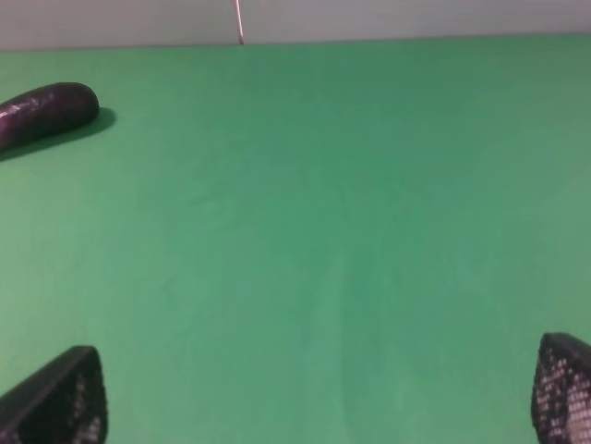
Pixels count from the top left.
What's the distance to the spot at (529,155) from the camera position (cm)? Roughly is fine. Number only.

52

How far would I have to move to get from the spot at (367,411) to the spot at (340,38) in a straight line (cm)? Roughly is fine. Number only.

45

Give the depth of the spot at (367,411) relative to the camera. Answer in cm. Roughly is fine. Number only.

37

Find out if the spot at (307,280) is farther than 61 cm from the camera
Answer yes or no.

No.

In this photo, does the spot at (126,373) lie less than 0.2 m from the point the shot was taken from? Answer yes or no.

No.

